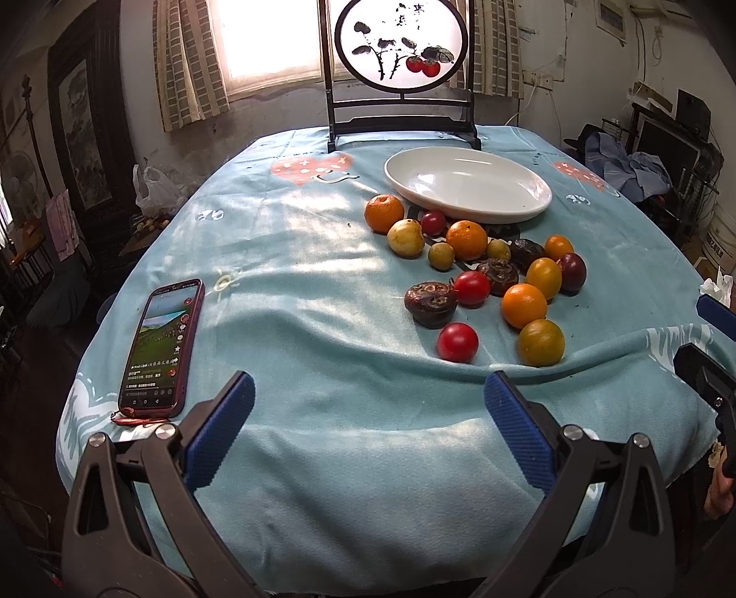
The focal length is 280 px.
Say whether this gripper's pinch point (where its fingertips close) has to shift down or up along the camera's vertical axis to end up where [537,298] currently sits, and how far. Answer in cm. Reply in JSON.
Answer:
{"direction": "up", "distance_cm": 2.9}

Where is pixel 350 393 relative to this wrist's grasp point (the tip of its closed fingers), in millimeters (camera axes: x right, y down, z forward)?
(-12, 36, 56)

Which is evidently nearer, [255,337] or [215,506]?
[215,506]

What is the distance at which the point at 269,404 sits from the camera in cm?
18.3

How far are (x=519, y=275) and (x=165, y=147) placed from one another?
1.65m

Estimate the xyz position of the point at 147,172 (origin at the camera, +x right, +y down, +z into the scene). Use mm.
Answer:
(-918, -498, 833)

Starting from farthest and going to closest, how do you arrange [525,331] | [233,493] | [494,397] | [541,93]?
[541,93]
[525,331]
[233,493]
[494,397]

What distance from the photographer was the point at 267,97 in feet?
3.30

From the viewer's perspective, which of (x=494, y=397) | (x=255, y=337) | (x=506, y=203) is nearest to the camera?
(x=494, y=397)

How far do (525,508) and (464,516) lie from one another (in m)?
0.04

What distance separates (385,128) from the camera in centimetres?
60.5

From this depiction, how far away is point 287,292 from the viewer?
10.30 inches

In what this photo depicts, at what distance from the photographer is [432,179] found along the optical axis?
42.0cm

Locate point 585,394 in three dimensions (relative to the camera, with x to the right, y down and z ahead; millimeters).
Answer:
(164, 77, 155)

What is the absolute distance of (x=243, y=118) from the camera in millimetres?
1053

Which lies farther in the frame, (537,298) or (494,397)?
(537,298)

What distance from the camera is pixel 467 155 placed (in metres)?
0.46

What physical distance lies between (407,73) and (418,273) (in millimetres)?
545

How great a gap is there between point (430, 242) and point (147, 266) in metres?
0.37

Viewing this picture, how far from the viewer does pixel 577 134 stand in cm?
105.8

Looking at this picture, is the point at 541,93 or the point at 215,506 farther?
the point at 541,93

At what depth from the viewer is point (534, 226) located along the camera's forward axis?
1.060 ft

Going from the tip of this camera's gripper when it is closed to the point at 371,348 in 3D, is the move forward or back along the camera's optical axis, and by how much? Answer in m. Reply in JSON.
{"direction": "forward", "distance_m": 0.071}

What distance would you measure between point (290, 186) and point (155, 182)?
3.034 ft

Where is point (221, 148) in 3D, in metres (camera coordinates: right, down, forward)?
(-0.724, -0.708, 1.132)

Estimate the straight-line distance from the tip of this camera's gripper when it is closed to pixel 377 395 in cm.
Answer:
6.5

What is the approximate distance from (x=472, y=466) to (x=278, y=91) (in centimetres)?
139.7
